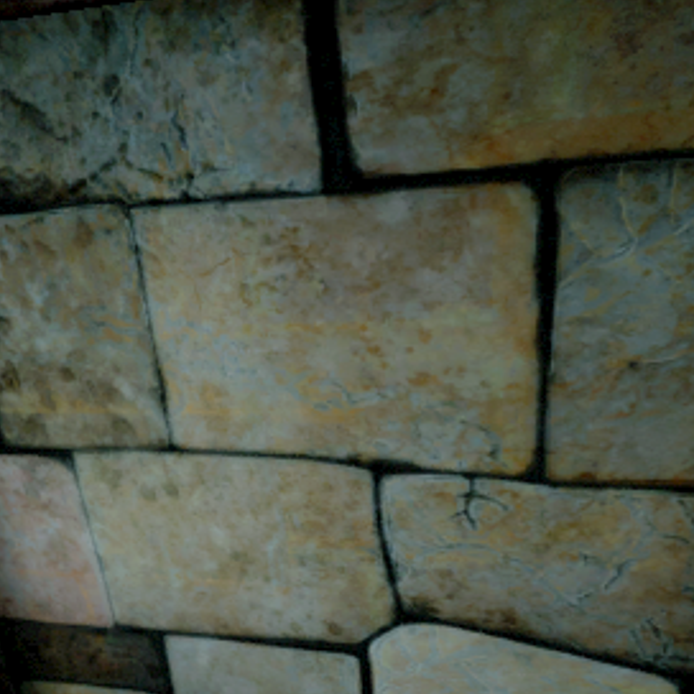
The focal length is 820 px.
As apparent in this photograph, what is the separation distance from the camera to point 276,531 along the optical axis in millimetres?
1448

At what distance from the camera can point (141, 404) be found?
140 cm

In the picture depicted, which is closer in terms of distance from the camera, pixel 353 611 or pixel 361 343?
pixel 361 343

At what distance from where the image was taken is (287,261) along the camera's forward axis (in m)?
1.26

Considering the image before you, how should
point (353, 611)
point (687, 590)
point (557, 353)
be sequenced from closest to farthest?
1. point (557, 353)
2. point (687, 590)
3. point (353, 611)

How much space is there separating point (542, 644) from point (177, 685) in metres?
0.76

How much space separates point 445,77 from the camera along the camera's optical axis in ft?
3.72

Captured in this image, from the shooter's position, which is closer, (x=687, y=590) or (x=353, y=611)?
(x=687, y=590)

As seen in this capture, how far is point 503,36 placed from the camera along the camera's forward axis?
1106 millimetres

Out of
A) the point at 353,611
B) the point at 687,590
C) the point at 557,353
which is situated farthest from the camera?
the point at 353,611

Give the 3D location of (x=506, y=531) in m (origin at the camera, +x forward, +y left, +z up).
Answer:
(1.36, -0.26, -0.31)

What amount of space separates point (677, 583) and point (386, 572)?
0.47m

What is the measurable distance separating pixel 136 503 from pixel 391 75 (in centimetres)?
86

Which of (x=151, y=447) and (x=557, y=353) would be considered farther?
(x=151, y=447)

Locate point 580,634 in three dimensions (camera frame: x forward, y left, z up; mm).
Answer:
(1412, -406, -505)

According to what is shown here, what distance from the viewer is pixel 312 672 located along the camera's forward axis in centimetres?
156

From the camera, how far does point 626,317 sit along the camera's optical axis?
120cm

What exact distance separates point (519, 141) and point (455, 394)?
1.22ft

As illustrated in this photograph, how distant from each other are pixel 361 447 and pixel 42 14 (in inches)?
31.9

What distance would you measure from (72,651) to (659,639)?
1.17m

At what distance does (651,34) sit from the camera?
1.08 m

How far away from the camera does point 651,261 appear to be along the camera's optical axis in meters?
1.17

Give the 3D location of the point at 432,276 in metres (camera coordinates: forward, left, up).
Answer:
(1.23, -0.12, 0.10)
